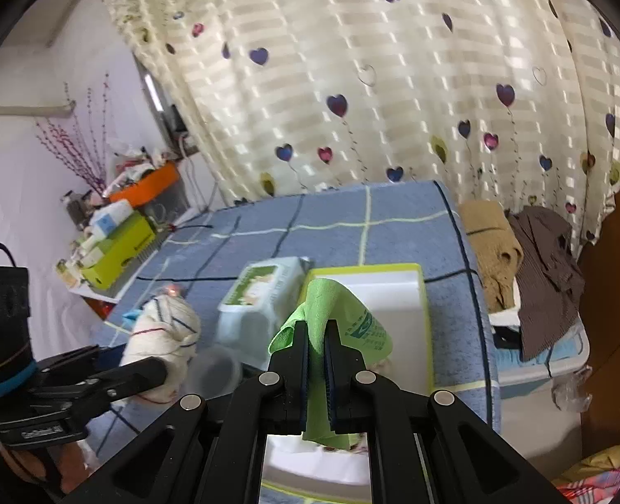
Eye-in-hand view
Of the bandage roll at (165, 328) and the box at (395, 312), the one with the larger depth is the box.
Depth-wise, point (504, 321) exceeds the green cloth at (334, 308) by 13 inches.
Of the two, point (502, 365) and point (471, 163), the one nearest the camera is point (502, 365).
